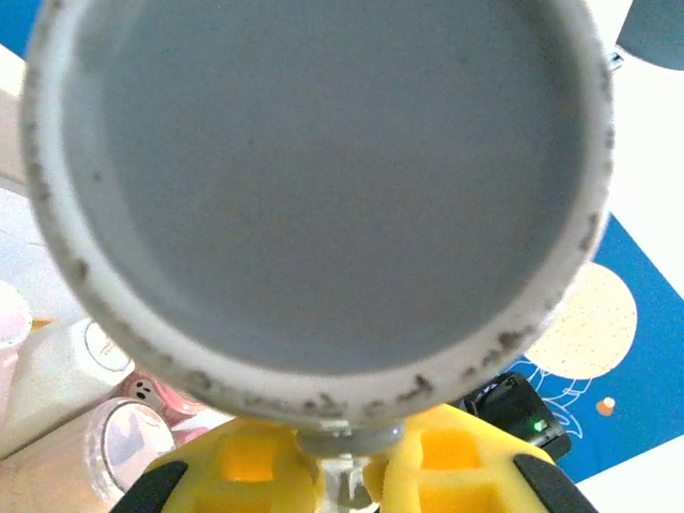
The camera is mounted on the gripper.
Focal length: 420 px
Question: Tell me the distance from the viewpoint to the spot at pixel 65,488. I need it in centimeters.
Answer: I'd say 26.4 cm.

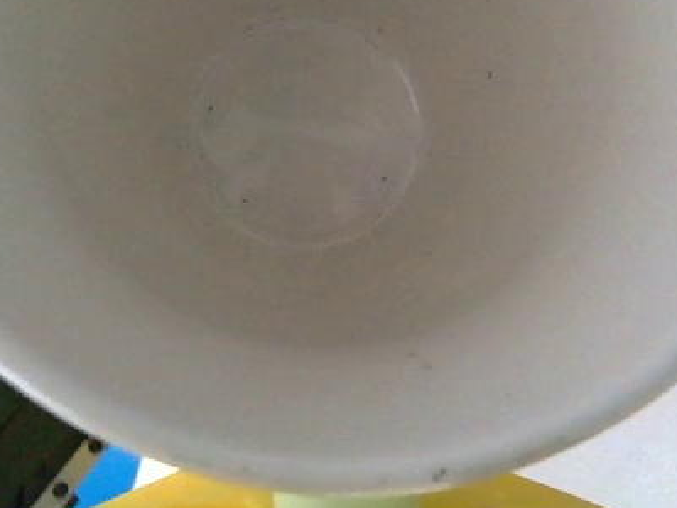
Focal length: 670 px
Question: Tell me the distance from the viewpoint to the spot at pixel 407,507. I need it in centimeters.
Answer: I'd say 6.9 cm.

